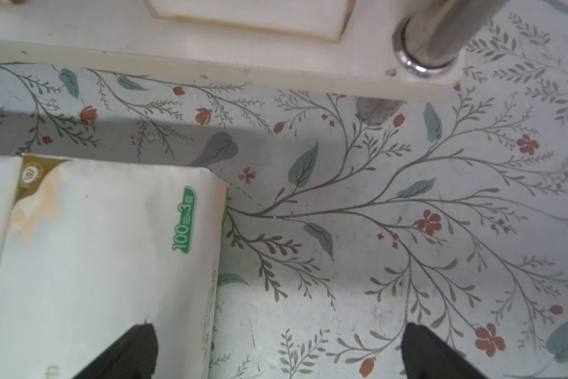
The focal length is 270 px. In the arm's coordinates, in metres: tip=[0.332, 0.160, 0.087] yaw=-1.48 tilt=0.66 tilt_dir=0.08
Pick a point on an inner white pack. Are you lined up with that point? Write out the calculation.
Inner white pack: pixel (113, 241)
Where the gripper would land if lowered straight down: (278, 300)
Error right in the image ~ -0.072 m
Error up in the image ~ 0.032 m
Image right, in the arm's axes = (cos(yaw), sin(yaw)) = (cos(-1.48), sin(-1.48)) = (0.091, -0.996)
Image up, in the arm's axes = (-sin(yaw), cos(yaw)) = (0.996, 0.091)
Move = error right * image right + error up * image up = -0.072 * (0.091, -0.996) + 0.032 * (0.996, 0.091) = (0.025, 0.075) m
Goal = tip + move = (0.332, 0.160) + (0.025, 0.075) = (0.357, 0.235) m
Length of the move = sqrt(0.025**2 + 0.075**2) = 0.079 m
Lined up (within 0.02 m)? 0.079 >= 0.02, so no
